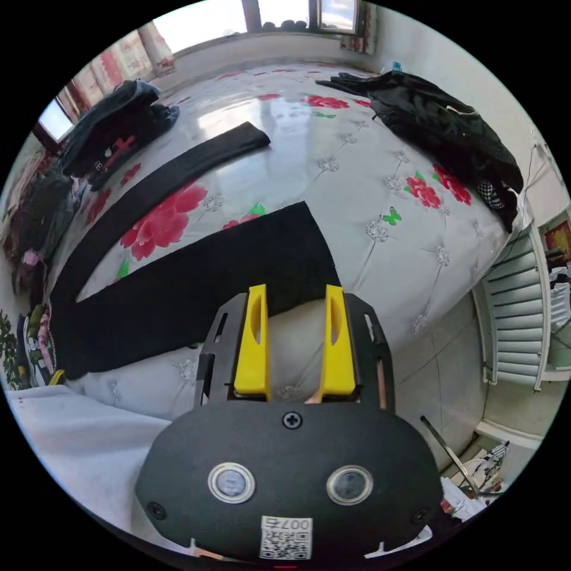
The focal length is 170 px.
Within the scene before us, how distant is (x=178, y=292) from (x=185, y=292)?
14 millimetres

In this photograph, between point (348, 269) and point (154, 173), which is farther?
point (154, 173)

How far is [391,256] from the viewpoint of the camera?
218 millimetres

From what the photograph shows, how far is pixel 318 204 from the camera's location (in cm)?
24.0

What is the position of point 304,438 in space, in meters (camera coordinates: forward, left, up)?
(0.039, -0.006, -0.045)

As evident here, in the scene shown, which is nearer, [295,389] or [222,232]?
[295,389]

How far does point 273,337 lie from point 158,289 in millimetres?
201

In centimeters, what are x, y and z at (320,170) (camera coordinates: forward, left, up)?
(25.6, -6.8, 21.9)

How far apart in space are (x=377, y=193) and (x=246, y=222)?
23.7 centimetres

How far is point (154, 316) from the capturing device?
0.713ft

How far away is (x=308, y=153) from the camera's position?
26.7 cm

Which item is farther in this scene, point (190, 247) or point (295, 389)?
point (190, 247)

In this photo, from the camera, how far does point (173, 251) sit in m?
0.238

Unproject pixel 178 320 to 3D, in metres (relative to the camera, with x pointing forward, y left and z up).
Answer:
(0.214, 0.156, -0.044)

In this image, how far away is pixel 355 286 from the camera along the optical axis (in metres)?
0.211

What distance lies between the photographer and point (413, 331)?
200mm

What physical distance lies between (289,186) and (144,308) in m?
0.319

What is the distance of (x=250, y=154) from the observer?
274mm

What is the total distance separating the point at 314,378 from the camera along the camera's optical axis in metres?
0.194

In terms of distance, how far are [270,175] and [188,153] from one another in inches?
10.14

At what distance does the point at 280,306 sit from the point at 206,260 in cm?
12.8
